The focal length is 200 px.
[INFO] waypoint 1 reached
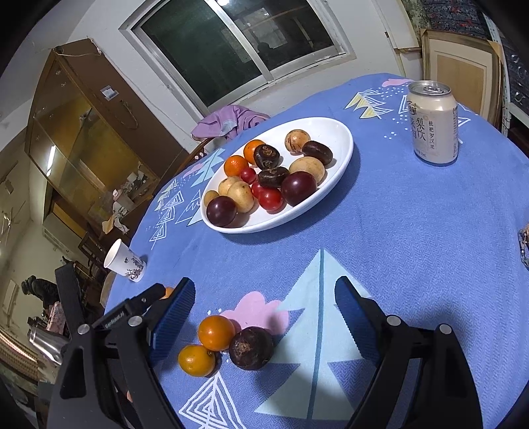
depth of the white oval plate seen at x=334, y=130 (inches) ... 11
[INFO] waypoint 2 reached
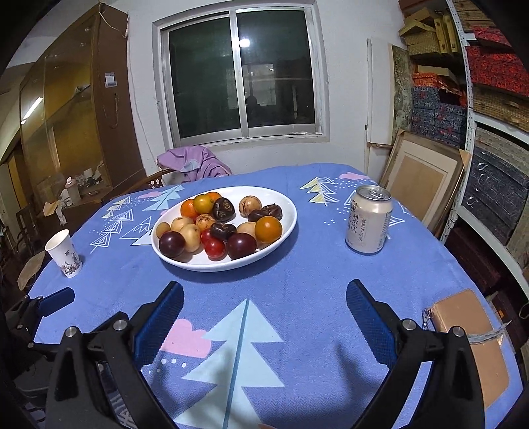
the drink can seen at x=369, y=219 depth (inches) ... 10
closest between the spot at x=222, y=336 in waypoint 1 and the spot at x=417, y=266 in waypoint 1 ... spot at x=417, y=266 in waypoint 1
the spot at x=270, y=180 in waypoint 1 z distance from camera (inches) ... 9
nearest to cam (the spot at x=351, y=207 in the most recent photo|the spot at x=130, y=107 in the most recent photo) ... spot at x=351, y=207 in the most recent photo
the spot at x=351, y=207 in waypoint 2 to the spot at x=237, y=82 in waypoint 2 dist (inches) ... 53
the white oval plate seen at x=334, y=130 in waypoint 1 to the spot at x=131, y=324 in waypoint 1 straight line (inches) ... 13
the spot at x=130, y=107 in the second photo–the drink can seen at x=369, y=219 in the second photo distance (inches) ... 64
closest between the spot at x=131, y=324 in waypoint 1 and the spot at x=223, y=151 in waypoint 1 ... spot at x=131, y=324 in waypoint 1
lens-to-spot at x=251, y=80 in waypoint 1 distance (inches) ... 45
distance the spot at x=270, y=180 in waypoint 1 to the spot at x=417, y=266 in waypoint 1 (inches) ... 7
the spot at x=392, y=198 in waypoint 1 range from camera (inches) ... 7
